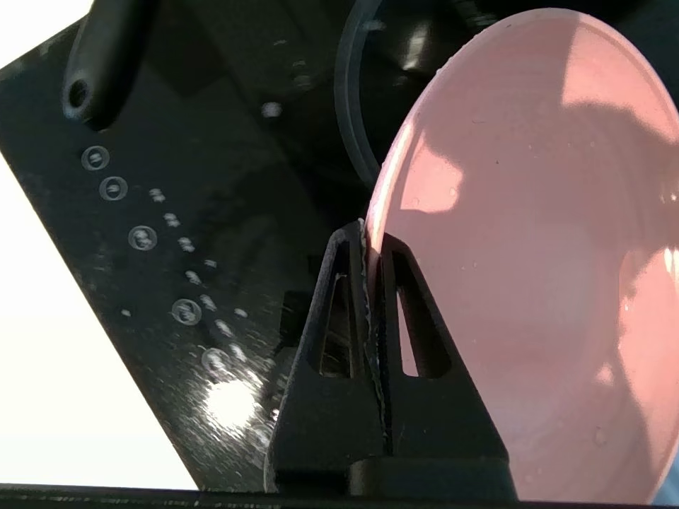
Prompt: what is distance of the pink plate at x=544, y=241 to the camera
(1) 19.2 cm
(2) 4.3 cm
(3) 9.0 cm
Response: (1)

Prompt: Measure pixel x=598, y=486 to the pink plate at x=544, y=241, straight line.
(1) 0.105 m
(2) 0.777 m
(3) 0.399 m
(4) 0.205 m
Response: (1)

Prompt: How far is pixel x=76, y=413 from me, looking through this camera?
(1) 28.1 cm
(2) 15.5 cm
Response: (1)

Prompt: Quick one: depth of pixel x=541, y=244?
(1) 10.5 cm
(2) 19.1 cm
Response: (2)

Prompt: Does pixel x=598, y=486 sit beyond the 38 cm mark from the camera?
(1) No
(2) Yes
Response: (1)

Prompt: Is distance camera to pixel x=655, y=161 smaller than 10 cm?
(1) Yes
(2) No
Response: (2)

